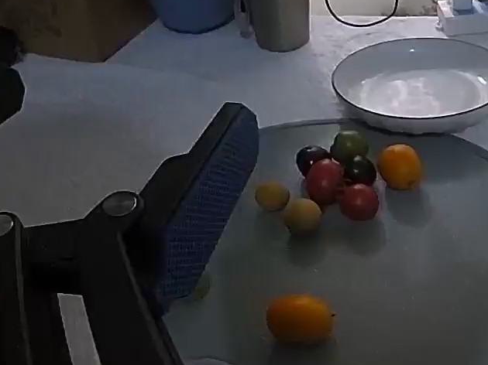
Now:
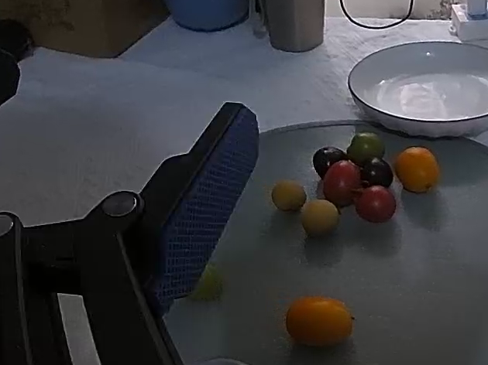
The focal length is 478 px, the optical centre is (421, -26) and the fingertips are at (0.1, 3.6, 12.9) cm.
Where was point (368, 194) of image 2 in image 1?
[351, 192]
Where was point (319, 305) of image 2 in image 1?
[299, 302]
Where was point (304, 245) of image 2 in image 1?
[287, 244]
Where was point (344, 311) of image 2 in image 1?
[324, 308]
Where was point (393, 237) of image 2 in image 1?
[377, 234]
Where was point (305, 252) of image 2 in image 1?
[289, 251]
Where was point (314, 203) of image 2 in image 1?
[297, 202]
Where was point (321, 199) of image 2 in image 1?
[304, 197]
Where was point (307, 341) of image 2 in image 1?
[289, 339]
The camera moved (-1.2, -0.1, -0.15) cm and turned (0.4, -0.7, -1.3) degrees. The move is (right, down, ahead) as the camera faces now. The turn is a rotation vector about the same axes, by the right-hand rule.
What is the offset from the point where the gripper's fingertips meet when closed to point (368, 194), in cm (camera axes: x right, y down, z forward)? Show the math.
Match in image 1: (351, 192)
Lens distortion: too large to triangulate
Depth by eye ≈ 31.2 cm
Right of the camera ≈ -3.7 cm
Down from the camera ≈ 15.6 cm
From the fingertips = (right, down, depth) − fingertips = (-3.7, 15.6, 31.2) − (0.1, 3.6, 12.9) = (-3.8, 12.0, 18.3) cm
Between the fingers? no
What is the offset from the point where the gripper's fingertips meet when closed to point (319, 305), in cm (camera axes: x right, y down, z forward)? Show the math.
Match in image 1: (299, 302)
Lens distortion: too large to triangulate
Depth by eye ≈ 20.8 cm
Right of the camera ≈ -5.5 cm
Down from the camera ≈ 17.9 cm
From the fingertips = (right, down, depth) − fingertips = (-5.5, 17.9, 20.8) − (0.1, 3.6, 12.9) = (-5.6, 14.3, 7.9) cm
Between the fingers? no
